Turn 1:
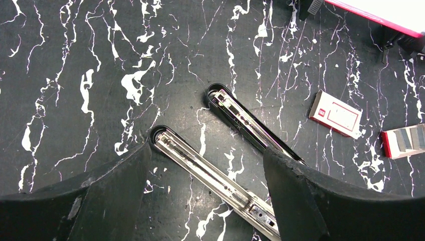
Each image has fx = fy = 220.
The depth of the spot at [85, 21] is 0.260 m.
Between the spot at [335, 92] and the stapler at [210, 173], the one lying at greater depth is the spot at [335, 92].
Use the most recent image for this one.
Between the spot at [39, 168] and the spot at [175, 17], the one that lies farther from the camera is the spot at [175, 17].
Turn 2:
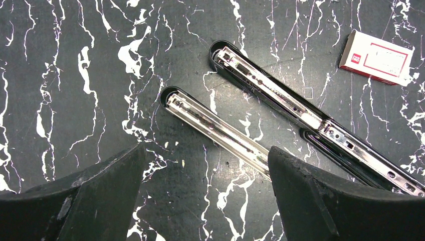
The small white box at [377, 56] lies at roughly 0.235 m from the camera.
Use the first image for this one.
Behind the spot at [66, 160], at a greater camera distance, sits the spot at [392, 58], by 0.085 m.
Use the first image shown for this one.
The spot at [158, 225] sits 0.258 m from the camera.
